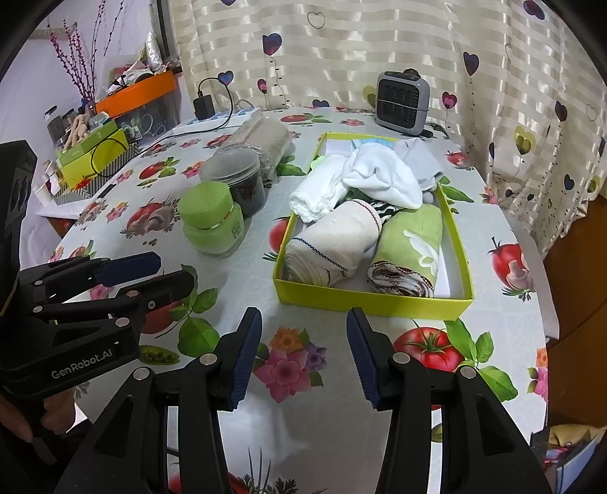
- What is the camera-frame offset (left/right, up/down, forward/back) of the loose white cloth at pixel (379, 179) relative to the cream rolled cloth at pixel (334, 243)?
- right by 4.1 centimetres / up by 5.4 centimetres / forward by 1.5 centimetres
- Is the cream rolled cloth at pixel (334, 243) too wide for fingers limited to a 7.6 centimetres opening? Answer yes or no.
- no
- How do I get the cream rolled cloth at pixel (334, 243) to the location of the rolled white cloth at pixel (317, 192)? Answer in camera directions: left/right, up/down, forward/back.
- left by 0.9 centimetres / up by 4.6 centimetres / forward by 3.5 centimetres
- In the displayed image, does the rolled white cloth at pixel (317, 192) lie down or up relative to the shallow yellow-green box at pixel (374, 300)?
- up
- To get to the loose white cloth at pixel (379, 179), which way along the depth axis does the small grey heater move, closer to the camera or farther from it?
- closer
